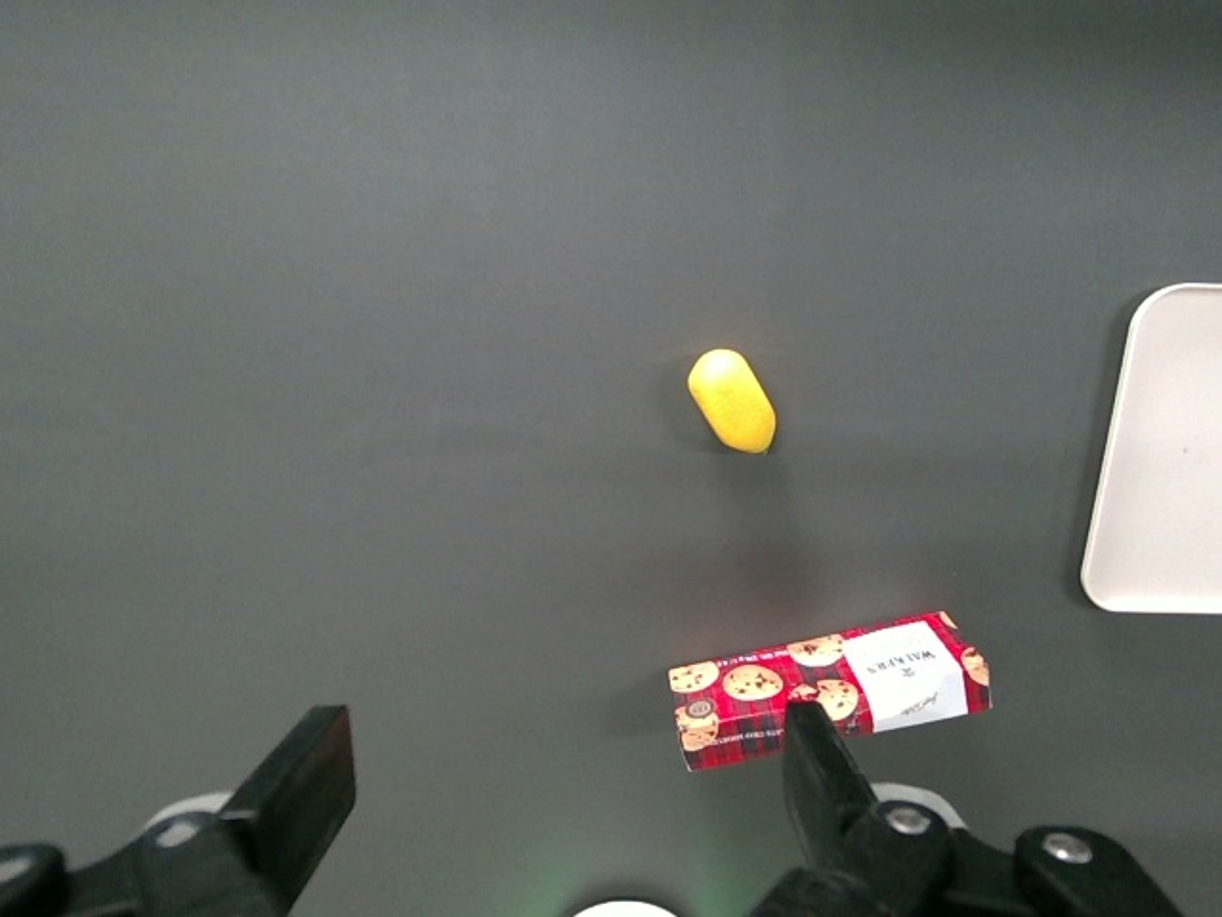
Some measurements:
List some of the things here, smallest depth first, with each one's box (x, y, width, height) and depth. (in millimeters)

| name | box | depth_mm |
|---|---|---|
| yellow lemon | [687, 350, 90, 103] | 518 |
| red cookie box | [668, 611, 323, 159] | 551 |
| white plastic tray | [1081, 285, 141, 328] | 598 |
| white round object | [143, 791, 88, 38] | 657 |

